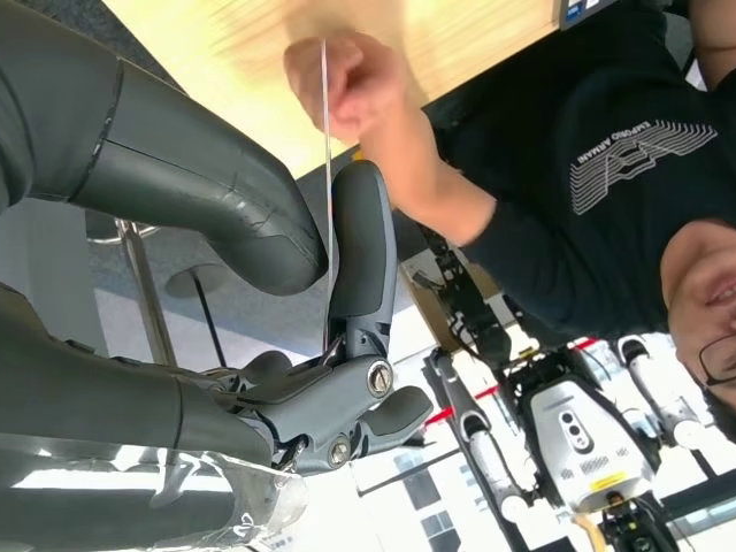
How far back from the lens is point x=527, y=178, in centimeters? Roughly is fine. 78 cm
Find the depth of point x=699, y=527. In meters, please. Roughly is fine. 4.36 m
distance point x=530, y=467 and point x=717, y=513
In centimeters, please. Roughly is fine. 377 cm
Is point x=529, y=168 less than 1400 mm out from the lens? yes
